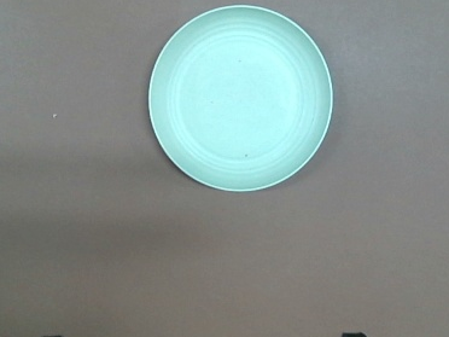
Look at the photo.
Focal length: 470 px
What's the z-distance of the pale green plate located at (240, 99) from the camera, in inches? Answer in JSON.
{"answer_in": 23.3}
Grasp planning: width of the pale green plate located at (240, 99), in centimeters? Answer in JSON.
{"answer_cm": 22.6}
